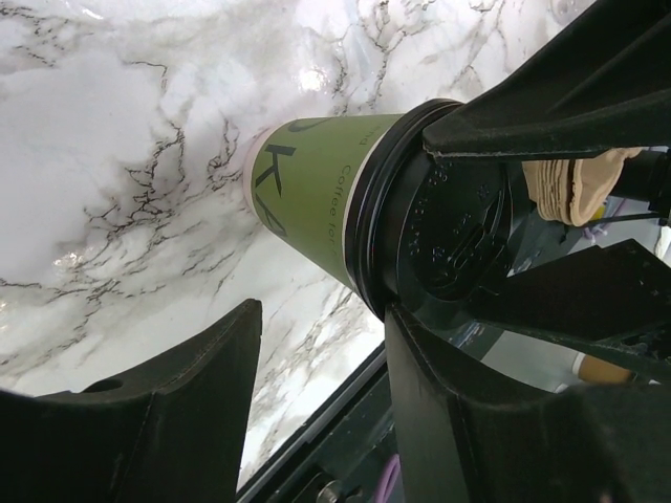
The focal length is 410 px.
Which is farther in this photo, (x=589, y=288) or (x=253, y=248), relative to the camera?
(x=253, y=248)

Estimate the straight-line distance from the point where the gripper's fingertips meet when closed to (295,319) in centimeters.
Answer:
12.9

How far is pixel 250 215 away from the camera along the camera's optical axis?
0.227 m

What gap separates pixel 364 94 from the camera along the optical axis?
0.831 feet

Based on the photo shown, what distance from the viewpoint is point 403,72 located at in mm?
268

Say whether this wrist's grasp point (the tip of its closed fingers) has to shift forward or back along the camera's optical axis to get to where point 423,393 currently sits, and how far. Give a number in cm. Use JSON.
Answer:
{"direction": "back", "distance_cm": 7.0}

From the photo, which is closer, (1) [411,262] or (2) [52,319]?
(1) [411,262]

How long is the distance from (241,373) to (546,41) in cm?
40.3

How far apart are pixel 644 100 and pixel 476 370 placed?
0.227ft

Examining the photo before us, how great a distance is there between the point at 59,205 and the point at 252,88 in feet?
0.339

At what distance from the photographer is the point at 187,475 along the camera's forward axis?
2.95 inches

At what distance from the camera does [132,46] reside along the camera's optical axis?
0.167 metres

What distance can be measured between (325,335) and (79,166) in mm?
188

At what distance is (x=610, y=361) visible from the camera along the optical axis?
15.3 cm

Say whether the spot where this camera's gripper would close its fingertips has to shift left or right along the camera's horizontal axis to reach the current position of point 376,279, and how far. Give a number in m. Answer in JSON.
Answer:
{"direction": "right", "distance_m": 0.019}

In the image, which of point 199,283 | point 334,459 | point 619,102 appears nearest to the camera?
point 619,102

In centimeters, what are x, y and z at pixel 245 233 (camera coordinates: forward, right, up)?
(22.9, -5.2, 1.3)

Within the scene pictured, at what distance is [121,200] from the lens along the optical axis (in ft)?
0.598

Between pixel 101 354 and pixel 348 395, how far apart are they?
208 mm

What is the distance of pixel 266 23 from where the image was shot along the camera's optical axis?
0.656ft

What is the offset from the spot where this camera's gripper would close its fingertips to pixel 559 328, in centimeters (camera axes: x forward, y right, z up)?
(0.8, 9.2, -0.9)

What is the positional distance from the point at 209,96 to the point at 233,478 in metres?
0.163

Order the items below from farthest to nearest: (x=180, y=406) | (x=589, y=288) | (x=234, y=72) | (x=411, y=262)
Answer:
(x=234, y=72)
(x=589, y=288)
(x=411, y=262)
(x=180, y=406)

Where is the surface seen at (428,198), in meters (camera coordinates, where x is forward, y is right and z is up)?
(0.133, 0.029, 0.019)

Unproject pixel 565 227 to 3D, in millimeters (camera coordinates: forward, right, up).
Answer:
(520, 290, 36)

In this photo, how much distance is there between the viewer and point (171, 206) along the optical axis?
198 millimetres

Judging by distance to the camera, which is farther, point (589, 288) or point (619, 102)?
point (589, 288)
